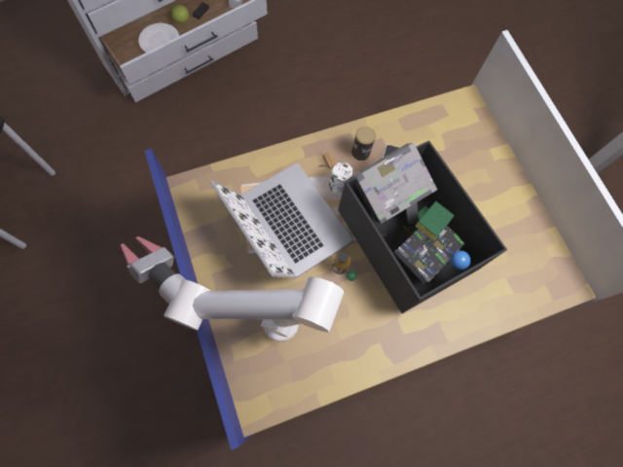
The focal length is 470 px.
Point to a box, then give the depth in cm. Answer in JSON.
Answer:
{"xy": [394, 183], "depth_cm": 140.7}

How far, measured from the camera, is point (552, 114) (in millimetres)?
1444

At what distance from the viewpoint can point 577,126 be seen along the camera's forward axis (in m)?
2.499

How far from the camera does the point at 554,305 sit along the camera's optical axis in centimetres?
150.6

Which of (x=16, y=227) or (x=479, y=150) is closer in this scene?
(x=479, y=150)

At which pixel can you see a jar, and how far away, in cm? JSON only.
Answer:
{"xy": [340, 177], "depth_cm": 150.6}

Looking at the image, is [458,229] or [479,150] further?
[479,150]

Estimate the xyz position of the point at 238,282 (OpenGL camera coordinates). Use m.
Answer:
(-0.230, -0.156, -1.488)

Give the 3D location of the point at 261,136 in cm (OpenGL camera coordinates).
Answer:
(-25.6, 49.5, -240.0)

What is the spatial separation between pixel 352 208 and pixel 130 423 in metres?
1.315

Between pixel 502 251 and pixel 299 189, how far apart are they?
67.0 cm

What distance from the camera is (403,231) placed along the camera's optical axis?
156.6 cm

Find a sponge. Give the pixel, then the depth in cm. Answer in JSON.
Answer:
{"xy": [434, 221], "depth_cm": 138.1}

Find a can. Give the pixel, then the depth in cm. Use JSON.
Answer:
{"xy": [363, 143], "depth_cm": 153.9}

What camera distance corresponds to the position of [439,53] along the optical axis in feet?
8.611

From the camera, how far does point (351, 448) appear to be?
6.333ft

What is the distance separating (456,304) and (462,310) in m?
0.029

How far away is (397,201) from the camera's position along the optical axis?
4.646 ft

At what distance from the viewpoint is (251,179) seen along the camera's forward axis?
5.283ft

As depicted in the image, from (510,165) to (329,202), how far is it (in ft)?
2.182

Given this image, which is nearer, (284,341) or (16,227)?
(284,341)
